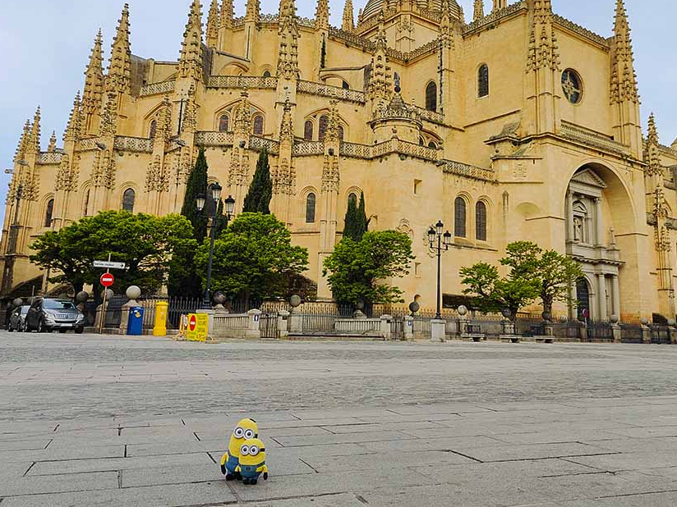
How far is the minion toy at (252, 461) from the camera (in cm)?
343.6
